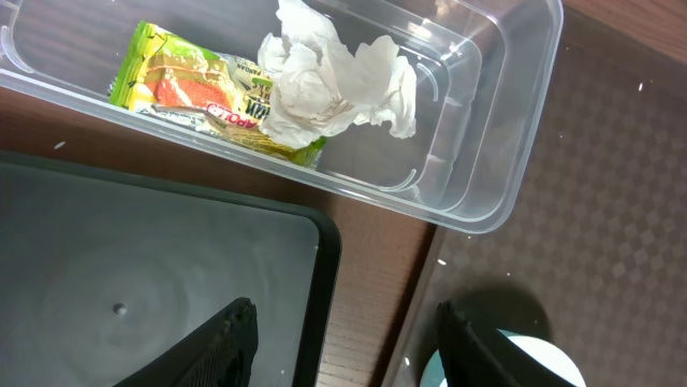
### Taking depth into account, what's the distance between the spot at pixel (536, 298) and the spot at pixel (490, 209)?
6.5 in.

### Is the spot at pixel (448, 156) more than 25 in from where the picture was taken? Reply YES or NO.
NO.

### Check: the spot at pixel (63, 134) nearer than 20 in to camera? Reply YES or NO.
YES.

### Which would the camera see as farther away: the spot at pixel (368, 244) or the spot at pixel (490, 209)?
The spot at pixel (368, 244).

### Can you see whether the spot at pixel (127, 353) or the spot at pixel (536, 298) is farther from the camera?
The spot at pixel (536, 298).

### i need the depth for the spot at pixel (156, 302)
9.3 in.

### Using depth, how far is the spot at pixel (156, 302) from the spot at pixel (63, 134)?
5.0 in.

